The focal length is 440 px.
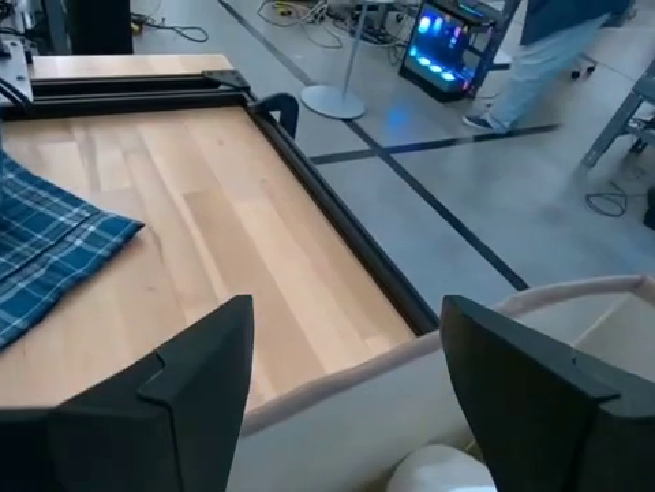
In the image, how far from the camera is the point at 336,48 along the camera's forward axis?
11.079ft

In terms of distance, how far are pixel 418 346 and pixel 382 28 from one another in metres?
3.987

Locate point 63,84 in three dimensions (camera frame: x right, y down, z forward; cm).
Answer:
(-36.0, -22.0, 57.4)

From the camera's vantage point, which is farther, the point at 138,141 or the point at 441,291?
the point at 441,291

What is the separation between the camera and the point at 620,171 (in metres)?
2.804

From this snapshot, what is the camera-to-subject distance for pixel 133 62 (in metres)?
0.692

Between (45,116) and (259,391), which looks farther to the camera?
(45,116)

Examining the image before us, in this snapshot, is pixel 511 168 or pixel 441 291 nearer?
pixel 441 291

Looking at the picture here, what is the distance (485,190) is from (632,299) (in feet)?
7.234

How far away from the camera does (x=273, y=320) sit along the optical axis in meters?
0.396

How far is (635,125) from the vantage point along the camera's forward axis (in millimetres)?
2749

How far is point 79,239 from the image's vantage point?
1.326 feet

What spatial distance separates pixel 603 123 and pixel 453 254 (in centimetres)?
228.0

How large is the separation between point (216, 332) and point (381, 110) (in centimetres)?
284.3

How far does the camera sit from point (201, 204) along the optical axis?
19.26 inches

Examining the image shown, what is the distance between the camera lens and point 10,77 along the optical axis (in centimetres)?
53.6

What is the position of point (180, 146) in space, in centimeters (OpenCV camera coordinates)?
(-19.2, -12.9, 56.1)

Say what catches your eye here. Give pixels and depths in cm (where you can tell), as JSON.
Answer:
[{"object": "person", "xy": [542, 55]}, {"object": "table", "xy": [104, 301], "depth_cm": 37.2}]
